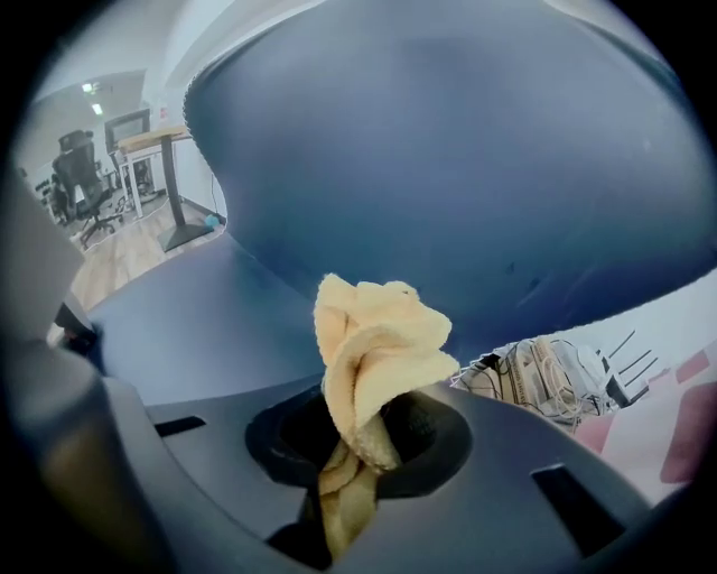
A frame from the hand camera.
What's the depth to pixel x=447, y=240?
About 3.2 inches from the camera.
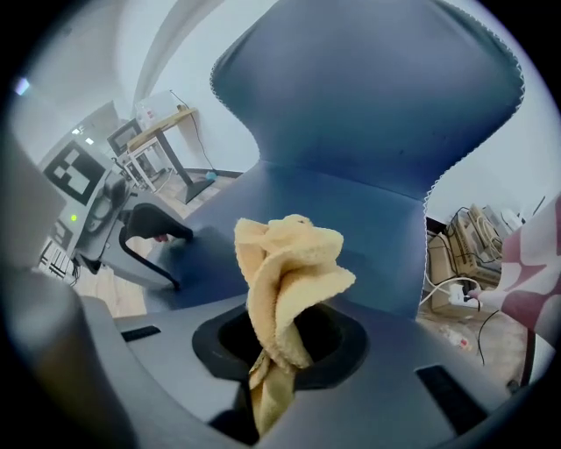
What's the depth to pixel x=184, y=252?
About 6.9 inches from the camera.
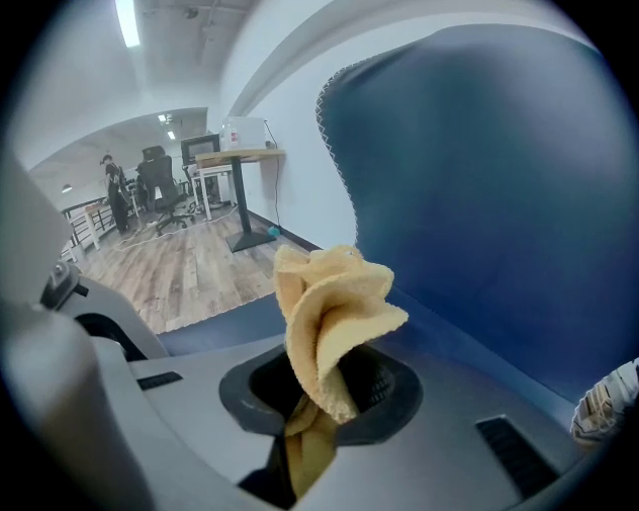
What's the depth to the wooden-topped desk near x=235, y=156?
About 32.2 inches from the camera.
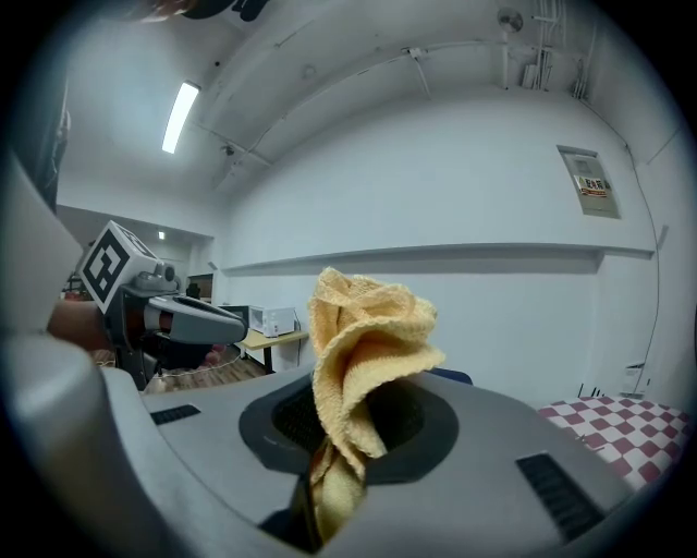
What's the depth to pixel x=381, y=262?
About 47.6 inches from the camera.
